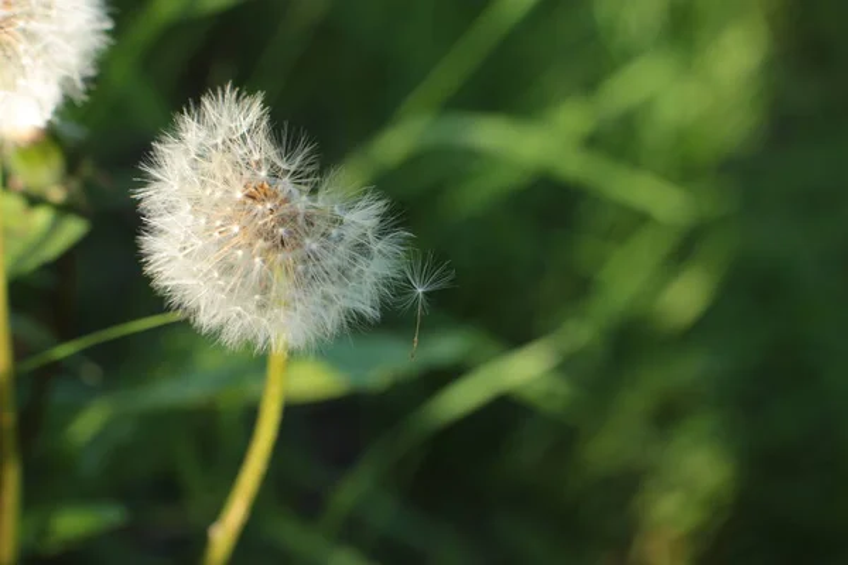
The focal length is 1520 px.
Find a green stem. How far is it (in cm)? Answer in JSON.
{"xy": [95, 339], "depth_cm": 25.4}
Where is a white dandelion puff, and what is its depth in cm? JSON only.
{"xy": [260, 230], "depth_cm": 21.6}
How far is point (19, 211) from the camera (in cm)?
26.8
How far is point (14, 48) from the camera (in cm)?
23.4
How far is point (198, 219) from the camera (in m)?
0.222
